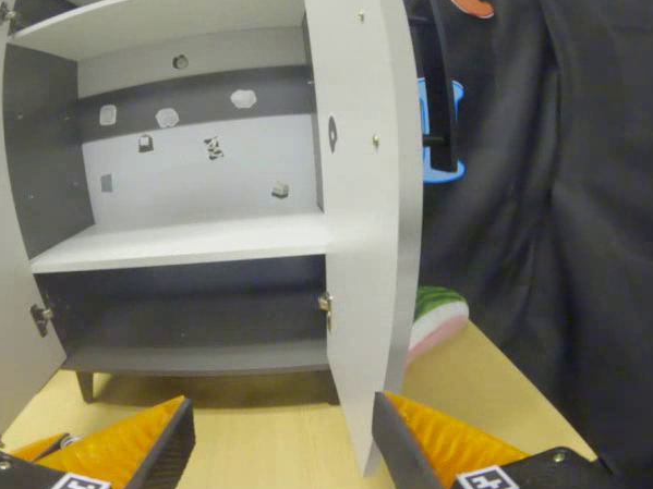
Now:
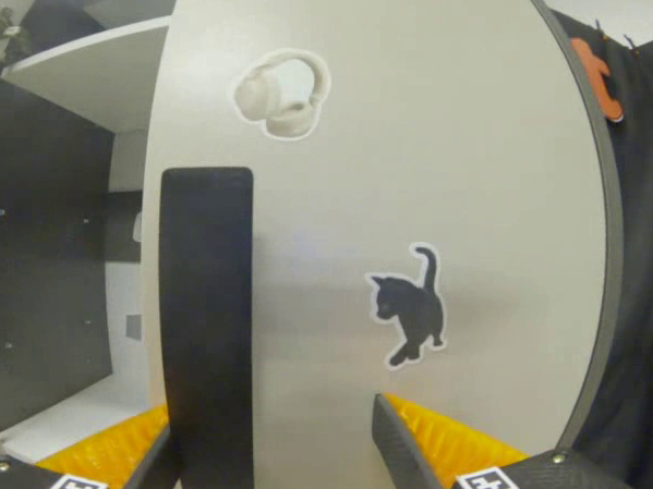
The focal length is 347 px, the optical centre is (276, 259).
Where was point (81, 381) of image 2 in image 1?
[74, 225]
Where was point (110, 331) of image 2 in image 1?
[90, 190]
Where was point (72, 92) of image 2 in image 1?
[51, 43]
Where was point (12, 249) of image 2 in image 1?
[29, 138]
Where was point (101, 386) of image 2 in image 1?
[88, 228]
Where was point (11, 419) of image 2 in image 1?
[37, 251]
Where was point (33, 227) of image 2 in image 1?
[38, 125]
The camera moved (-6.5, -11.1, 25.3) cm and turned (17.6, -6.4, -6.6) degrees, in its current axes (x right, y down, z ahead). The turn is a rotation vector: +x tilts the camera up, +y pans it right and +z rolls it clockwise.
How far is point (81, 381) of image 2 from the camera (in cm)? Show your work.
Match in image 1: (74, 225)
Lens distortion: too large to triangulate
Depth: about 38.0 cm
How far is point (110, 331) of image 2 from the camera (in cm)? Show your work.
Match in image 1: (90, 190)
Lens distortion: too large to triangulate
Depth: about 45.0 cm
